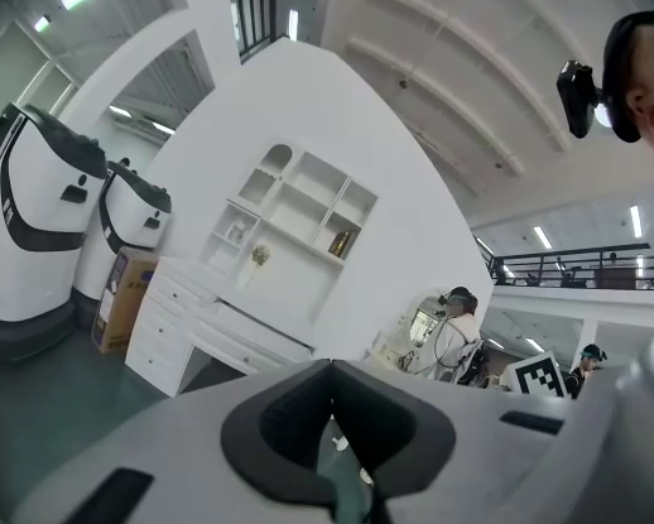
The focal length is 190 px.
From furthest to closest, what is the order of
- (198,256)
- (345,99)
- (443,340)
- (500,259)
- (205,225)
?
(500,259) > (345,99) > (205,225) > (198,256) > (443,340)

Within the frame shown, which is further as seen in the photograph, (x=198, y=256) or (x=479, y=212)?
(x=479, y=212)

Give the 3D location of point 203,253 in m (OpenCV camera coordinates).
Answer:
(-0.912, -0.070, 1.280)

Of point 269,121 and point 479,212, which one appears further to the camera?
point 479,212

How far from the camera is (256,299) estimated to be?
1.261 m

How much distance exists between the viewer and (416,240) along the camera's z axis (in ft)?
5.824

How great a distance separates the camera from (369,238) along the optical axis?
167.4 centimetres

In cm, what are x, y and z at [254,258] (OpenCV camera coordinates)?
(-54.2, -3.0, 137.6)

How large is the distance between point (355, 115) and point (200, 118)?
1605mm

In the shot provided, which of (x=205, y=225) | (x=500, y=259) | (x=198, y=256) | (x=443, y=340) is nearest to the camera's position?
(x=443, y=340)

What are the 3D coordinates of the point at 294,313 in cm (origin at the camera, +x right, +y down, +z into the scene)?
(-26.0, 41.6, 148.9)

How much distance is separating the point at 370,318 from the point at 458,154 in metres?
5.964

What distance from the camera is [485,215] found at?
199.04 inches

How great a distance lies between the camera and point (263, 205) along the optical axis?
1.294 m

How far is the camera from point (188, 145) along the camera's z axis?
1444 mm

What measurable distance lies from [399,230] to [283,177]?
44.85 inches

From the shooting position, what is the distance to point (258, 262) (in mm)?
1398

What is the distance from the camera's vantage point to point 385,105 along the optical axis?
1.841 m

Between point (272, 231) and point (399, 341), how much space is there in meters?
1.524

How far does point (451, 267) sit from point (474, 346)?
1146mm

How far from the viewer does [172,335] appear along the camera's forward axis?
0.832 metres

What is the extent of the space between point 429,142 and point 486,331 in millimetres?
6066

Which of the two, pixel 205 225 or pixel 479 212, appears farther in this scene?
pixel 479 212
